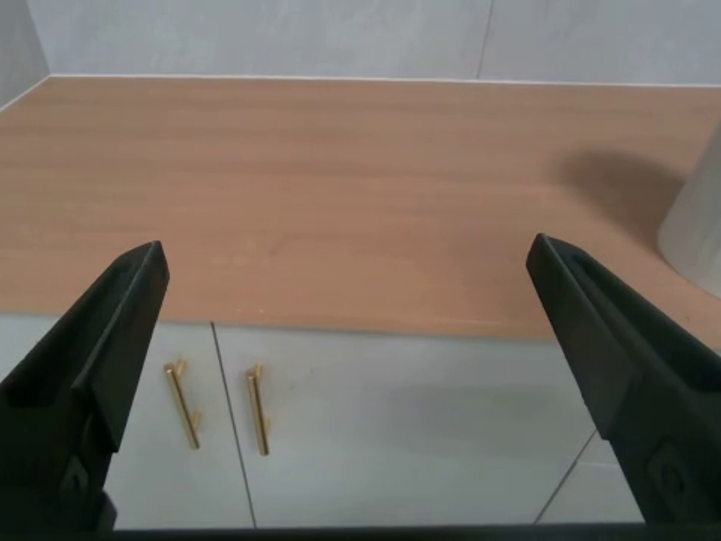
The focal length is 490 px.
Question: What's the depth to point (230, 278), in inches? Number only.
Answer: 17.5

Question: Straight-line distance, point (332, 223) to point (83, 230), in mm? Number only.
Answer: 265

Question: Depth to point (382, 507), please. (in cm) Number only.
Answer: 72.3

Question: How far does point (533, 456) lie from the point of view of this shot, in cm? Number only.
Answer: 60.0

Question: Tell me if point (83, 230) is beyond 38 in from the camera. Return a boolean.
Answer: False

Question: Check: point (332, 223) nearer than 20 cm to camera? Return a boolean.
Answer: False

